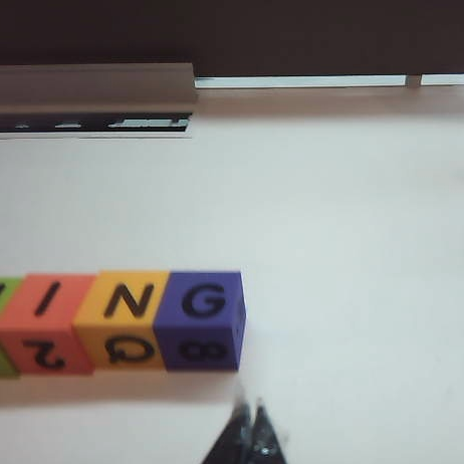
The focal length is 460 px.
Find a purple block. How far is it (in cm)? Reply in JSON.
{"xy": [200, 321], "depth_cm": 28.9}
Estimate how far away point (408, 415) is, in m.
0.293
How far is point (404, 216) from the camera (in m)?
0.456
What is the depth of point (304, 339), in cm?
33.9
